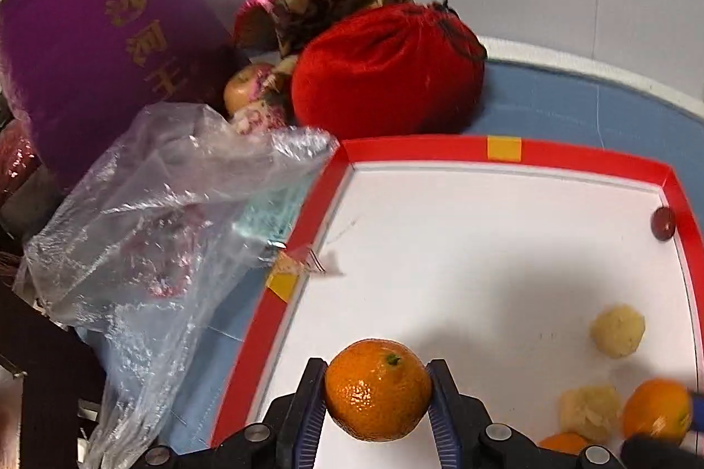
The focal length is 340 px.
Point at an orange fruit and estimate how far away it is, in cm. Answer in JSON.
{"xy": [379, 388], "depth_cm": 9.4}
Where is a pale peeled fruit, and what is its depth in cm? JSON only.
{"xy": [616, 330], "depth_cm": 13.5}
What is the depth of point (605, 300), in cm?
16.0
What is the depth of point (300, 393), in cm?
9.4
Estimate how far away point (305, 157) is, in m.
0.240
